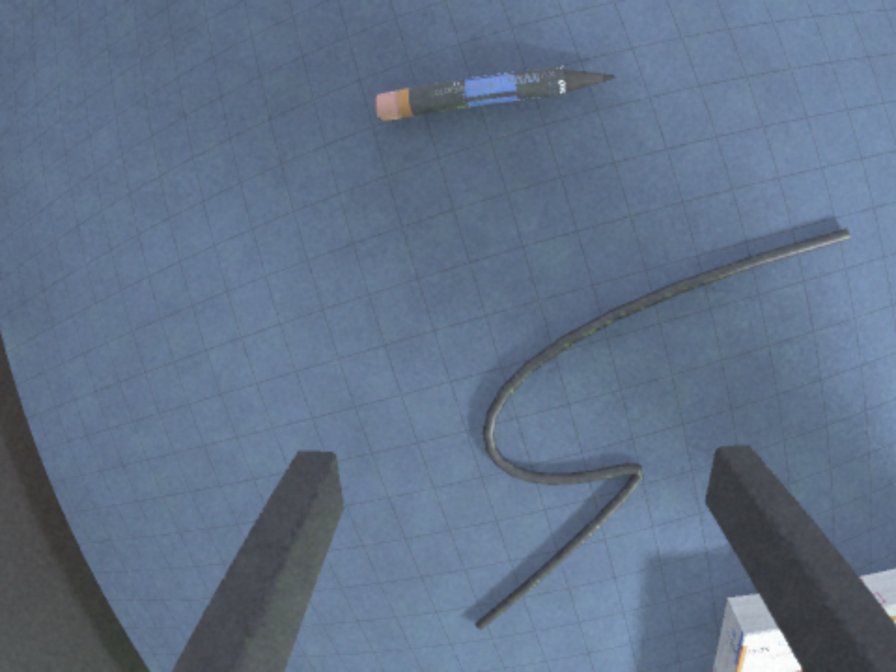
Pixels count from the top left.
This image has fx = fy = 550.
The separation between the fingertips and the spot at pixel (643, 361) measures 103 mm.
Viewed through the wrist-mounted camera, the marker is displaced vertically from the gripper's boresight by 97 mm up.
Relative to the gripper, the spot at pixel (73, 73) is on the left.
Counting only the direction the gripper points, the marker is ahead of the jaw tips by 100 mm.
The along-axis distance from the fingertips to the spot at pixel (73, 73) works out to 142 mm.
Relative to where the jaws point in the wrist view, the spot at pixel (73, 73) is 141 mm up.
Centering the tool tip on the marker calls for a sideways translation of 10 mm to the left.
